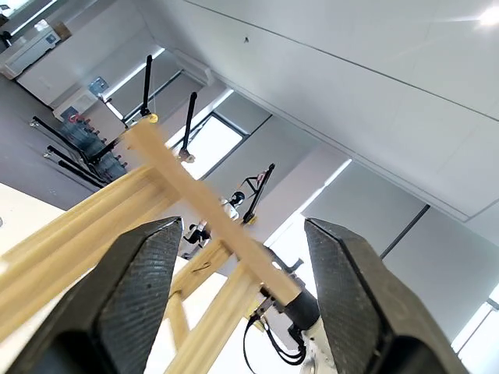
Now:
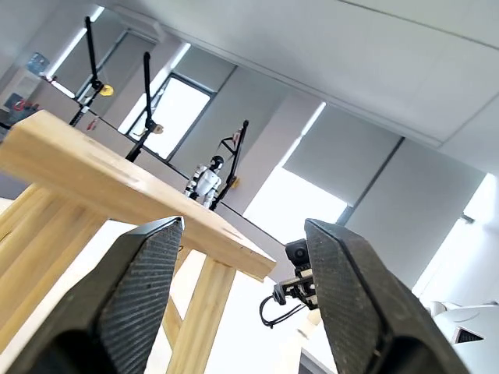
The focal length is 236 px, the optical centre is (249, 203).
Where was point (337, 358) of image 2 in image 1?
on the gripper
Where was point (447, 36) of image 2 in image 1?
[479, 117]
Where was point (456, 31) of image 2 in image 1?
[489, 114]
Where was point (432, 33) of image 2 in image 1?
[464, 112]
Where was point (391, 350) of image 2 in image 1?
on the gripper
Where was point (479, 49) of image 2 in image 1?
out of view
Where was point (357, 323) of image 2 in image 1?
on the gripper
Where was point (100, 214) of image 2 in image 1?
hidden
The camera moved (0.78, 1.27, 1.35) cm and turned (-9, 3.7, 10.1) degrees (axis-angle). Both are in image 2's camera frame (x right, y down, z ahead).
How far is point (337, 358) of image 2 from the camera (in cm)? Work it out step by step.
In image 1: it moves with the camera, so can't triangulate
Depth ≈ 7.2 cm
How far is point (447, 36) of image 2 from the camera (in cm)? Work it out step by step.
In image 1: (479, 117)
Lens distortion: small
Corrected for the turn = (479, 117) rotated by (9, -3.7, -10.1) degrees = (447, 39)
Parallax in y = 39 - 36 = 3 px, too small to triangulate
Depth ≈ 144.1 cm
